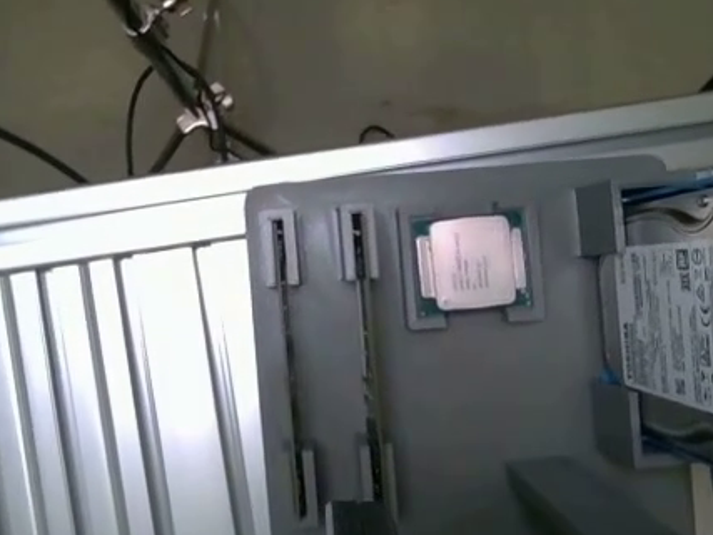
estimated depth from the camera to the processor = 0.312 metres
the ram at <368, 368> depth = 0.315 metres
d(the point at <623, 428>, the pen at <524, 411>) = pen not found
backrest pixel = no backrest visible
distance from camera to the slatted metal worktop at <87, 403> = 0.314 metres
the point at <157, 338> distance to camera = 0.319 metres
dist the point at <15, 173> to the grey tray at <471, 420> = 1.050 metres
